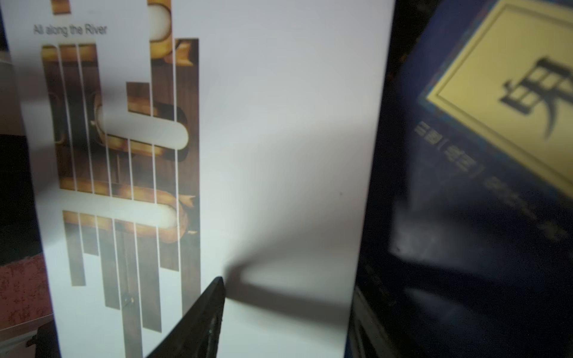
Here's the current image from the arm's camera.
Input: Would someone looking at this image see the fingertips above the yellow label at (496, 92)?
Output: no
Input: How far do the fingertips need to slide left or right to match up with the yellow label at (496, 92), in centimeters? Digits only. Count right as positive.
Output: +5.9
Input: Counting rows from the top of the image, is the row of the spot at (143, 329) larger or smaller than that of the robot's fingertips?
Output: larger
